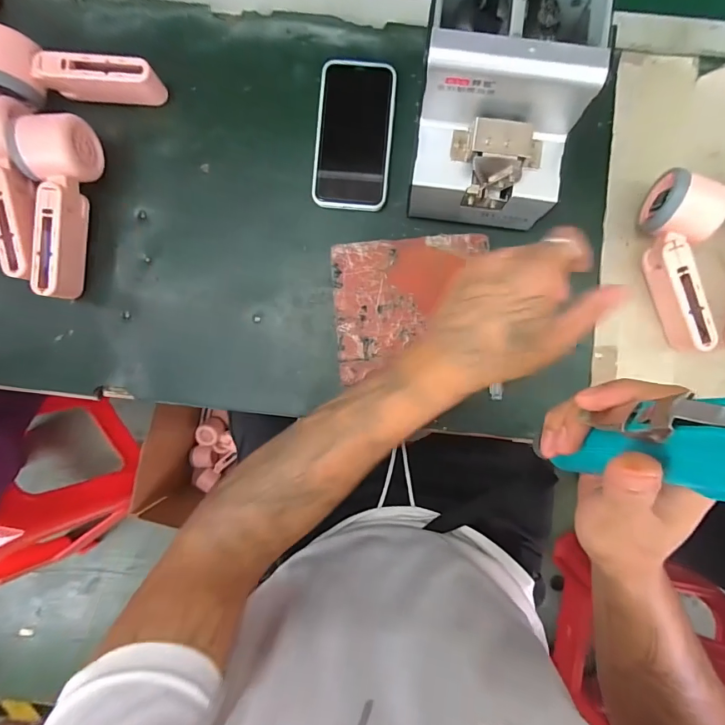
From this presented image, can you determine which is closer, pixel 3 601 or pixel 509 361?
pixel 509 361

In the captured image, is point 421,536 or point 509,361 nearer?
point 509,361

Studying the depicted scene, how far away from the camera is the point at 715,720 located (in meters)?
0.290

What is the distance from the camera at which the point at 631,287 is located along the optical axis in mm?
399

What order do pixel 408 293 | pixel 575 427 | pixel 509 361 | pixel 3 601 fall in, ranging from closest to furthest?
pixel 575 427 → pixel 509 361 → pixel 408 293 → pixel 3 601

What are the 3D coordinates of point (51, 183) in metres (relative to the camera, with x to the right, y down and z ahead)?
(-0.284, -0.166, 0.398)

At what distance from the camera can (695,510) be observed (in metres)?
0.212

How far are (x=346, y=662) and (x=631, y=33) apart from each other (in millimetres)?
617

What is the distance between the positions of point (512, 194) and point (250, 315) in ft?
0.897

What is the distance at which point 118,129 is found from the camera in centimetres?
43.3

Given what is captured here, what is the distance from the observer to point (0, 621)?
123.0 centimetres

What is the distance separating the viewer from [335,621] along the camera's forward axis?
1.097 ft

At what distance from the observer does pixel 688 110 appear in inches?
15.83

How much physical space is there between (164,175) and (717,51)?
1.914 feet

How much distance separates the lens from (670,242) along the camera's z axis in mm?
358

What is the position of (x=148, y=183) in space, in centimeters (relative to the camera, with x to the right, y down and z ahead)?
(-21.9, -18.6, 44.1)

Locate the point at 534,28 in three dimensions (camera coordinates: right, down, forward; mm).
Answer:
(142, -275, 326)

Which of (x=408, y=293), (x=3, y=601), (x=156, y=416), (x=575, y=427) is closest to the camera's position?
(x=575, y=427)

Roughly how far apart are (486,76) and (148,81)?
332 millimetres

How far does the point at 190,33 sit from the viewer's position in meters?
0.425

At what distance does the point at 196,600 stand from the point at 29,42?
51.5 centimetres

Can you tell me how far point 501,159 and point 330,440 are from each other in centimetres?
25.5
